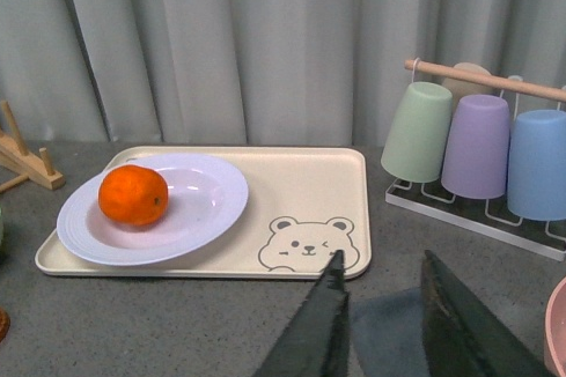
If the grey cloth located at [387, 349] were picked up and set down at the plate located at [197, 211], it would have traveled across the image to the left.
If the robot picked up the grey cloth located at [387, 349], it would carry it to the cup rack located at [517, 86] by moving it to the right in the frame.
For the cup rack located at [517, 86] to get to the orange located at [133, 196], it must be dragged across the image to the left.
